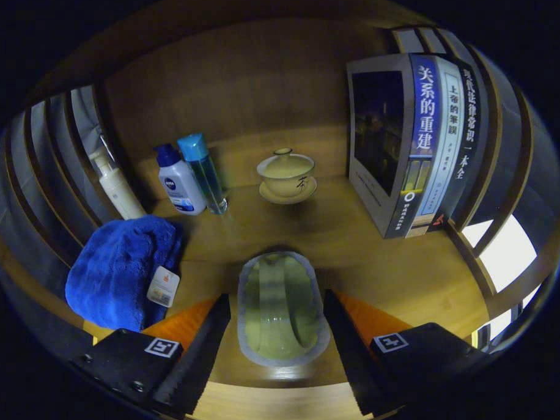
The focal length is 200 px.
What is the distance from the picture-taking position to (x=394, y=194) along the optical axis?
19.2 cm

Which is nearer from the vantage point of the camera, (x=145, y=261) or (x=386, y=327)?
(x=386, y=327)

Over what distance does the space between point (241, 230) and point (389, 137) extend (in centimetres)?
23.0

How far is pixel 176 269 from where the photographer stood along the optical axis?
22.2cm

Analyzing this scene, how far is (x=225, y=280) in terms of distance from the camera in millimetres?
209

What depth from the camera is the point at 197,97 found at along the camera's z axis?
0.824 feet

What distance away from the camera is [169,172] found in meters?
0.257

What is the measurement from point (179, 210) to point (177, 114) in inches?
7.61

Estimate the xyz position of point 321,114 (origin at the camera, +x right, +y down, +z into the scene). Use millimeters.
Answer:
(68, -178, 283)

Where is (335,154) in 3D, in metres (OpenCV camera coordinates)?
(0.100, -0.113, 0.336)

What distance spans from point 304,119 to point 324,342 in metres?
0.332

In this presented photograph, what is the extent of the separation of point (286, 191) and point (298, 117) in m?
0.141

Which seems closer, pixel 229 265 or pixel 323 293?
pixel 323 293

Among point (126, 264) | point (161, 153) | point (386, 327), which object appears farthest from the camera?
point (161, 153)

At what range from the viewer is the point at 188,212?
31.3 cm

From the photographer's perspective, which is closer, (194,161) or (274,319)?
(274,319)

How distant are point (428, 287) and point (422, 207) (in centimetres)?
10.4

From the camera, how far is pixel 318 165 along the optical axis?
35.3 cm

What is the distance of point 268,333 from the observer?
115 millimetres

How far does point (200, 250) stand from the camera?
9.87 inches

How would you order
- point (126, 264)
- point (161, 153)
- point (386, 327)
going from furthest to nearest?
point (161, 153)
point (126, 264)
point (386, 327)

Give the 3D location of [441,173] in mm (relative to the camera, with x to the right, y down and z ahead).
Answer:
(165, -45, 152)

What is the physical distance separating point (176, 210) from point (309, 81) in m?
0.345
